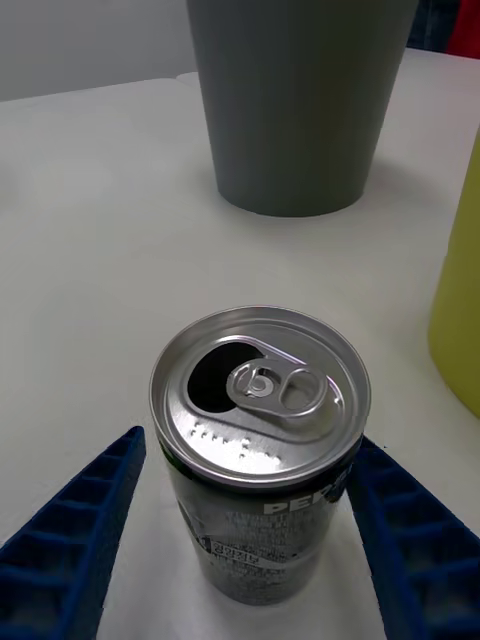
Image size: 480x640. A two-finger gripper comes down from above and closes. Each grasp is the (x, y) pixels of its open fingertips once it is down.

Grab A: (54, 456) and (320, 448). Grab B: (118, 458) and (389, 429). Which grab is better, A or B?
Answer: B

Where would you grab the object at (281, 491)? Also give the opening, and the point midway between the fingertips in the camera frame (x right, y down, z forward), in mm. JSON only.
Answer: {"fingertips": [[129, 431], [388, 450]], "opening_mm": 75, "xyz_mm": [6, 34, 114]}

